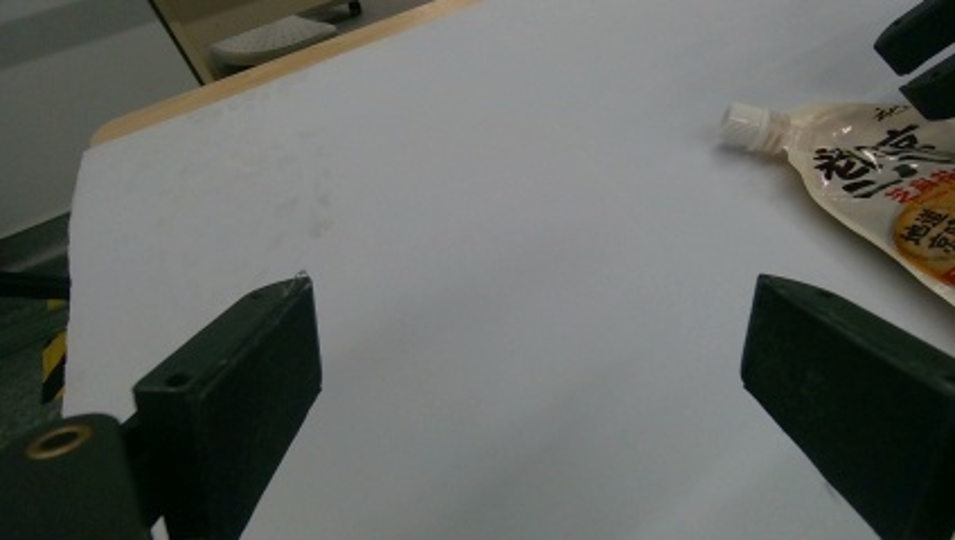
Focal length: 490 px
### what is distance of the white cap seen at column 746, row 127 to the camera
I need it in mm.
225 mm

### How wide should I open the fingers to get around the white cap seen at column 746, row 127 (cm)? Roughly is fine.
2 cm

